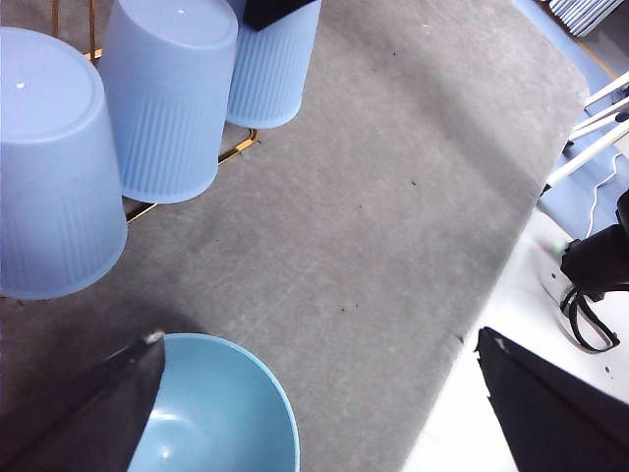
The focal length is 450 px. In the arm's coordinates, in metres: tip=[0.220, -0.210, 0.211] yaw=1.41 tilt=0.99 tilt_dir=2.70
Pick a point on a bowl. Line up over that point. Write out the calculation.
Bowl: at (212, 412)
Spot straight below the gripper: (210, 440)
Error right in the image ≈ -0.001 m
Error up in the image ≈ 0.014 m
Image right, in the arm's axes = (cos(yaw), sin(yaw)) = (cos(1.41), sin(1.41)) = (0.160, 0.987)
Image up, in the arm's axes = (-sin(yaw), cos(yaw)) = (-0.987, 0.160)
Move = error right × image right + error up × image up = -0.001 × (0.160, 0.987) + 0.014 × (-0.987, 0.160) = (-0.014, 0.001) m
New position = tip + move = (0.220, -0.210) + (-0.014, 0.001) = (0.206, -0.209) m
Length of the move = √((-0.014)² + 0.001²) = 0.014 m
Lined up before moving (within 0.02 m)? 0.014 < 0.02, so yes
